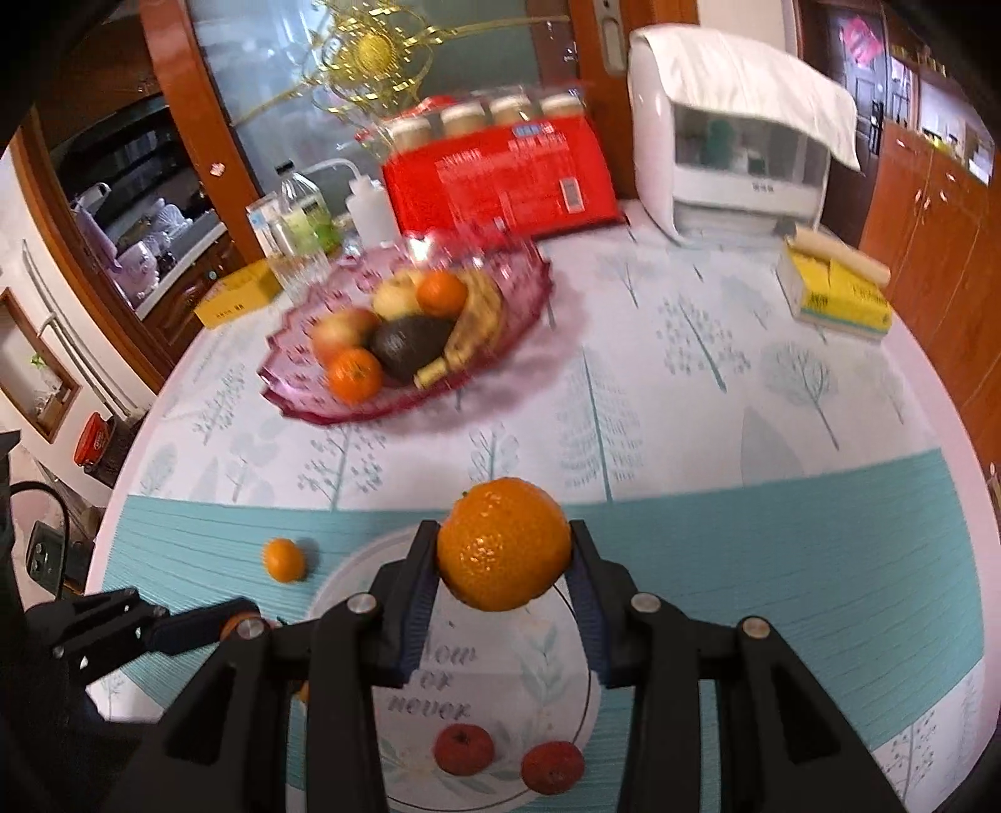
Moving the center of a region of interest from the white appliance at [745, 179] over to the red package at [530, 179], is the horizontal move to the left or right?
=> Left
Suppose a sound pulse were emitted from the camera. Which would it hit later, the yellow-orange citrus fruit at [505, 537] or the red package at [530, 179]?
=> The red package
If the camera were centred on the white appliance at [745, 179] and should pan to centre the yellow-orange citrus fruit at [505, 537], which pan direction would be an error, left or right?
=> Right
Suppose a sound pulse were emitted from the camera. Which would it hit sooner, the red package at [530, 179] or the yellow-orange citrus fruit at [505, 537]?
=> The yellow-orange citrus fruit
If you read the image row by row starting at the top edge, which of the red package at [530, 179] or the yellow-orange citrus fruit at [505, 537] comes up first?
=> The red package
